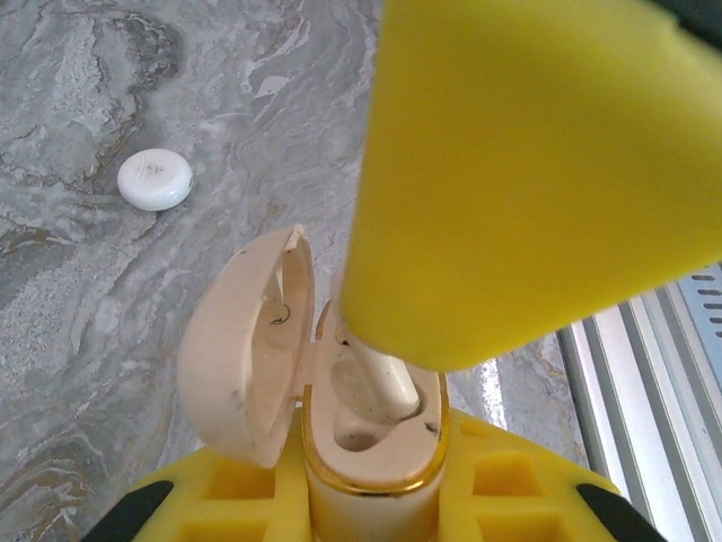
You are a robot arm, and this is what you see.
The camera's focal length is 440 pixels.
**What is the distance between the camera and the surface at (108, 103)?**
14.2 inches

**From this vantage point, how far off is the surface at (117, 140)?**
13.5 inches

**How far is the charging case near (372, 446) from the white round disc near (156, 178)?**
11.5 inches

**what is distance of the white round disc near (156, 178) to the camera**
11.9 inches

**Measure the straight-line distance from the surface at (483, 401) to the surface at (203, 173).**
10.0 inches

**In terms of depth, which comes first from the camera: the surface at (483, 401) or the charging case near (372, 446)?**
the charging case near (372, 446)

